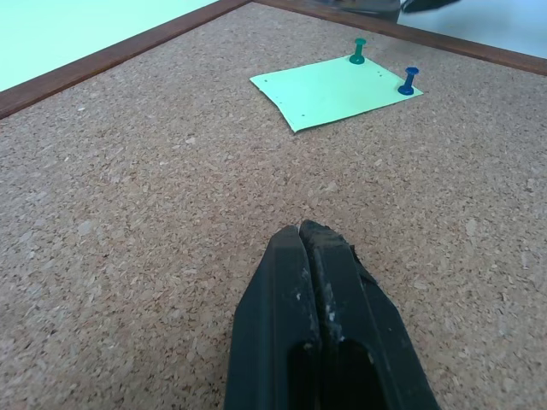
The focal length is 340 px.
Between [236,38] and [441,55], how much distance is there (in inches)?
5.01

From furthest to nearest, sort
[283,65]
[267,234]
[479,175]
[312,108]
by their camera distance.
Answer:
[283,65]
[312,108]
[479,175]
[267,234]

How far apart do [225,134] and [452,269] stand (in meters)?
0.100

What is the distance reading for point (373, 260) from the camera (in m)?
0.104

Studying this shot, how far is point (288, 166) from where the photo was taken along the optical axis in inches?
5.17

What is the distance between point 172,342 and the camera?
87 mm

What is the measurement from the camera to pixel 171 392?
0.079 metres

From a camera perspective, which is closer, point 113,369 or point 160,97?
point 113,369

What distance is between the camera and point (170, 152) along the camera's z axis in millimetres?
135

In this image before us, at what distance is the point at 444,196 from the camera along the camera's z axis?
0.123 m

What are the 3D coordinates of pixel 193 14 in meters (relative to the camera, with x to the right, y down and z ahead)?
(-0.057, -0.138, 0.236)

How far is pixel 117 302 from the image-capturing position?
0.305 ft

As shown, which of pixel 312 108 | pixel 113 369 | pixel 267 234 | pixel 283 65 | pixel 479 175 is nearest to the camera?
pixel 113 369

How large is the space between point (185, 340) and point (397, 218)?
7.8 centimetres

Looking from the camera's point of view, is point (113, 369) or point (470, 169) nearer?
point (113, 369)

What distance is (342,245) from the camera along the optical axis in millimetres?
78

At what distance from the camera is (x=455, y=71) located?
189 millimetres

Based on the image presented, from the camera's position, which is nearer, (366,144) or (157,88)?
(366,144)

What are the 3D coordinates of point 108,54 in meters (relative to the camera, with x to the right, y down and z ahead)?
(-0.095, -0.088, 0.190)

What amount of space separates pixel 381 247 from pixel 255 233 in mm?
41

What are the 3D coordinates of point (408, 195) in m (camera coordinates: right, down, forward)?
(0.050, -0.004, 0.123)

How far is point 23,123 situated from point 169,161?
0.073 meters

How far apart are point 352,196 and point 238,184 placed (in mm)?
42
